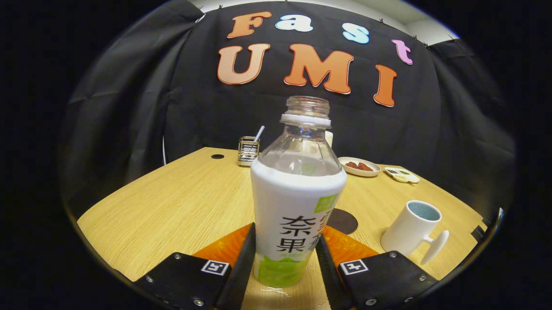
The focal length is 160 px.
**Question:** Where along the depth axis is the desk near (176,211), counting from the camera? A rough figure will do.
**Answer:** About 23 cm

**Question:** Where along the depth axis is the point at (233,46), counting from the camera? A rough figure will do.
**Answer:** About 60 cm

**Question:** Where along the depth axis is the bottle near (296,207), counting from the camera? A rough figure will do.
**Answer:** About 8 cm

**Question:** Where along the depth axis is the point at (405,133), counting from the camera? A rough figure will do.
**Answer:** About 68 cm

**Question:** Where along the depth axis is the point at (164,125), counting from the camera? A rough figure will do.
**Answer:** About 68 cm

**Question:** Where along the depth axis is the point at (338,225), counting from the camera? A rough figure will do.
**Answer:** About 24 cm

